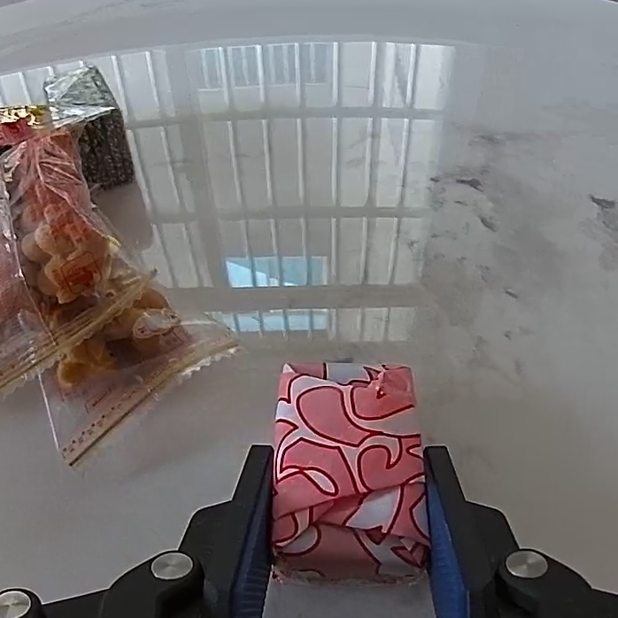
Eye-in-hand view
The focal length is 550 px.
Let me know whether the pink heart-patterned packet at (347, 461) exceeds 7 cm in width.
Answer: no
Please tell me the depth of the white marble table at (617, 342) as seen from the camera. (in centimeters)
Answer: approx. 16.0 cm
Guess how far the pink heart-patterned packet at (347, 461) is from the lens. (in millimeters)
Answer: approx. 107 mm
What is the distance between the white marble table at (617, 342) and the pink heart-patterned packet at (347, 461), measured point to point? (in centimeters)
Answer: approx. 10.4 cm
